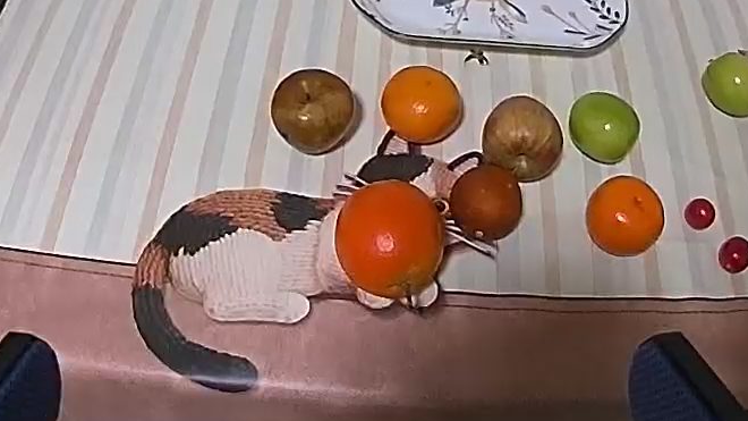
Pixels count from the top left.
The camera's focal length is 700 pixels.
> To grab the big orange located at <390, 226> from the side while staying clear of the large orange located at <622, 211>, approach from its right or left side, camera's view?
left
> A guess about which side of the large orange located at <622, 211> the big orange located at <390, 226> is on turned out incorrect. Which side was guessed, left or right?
right
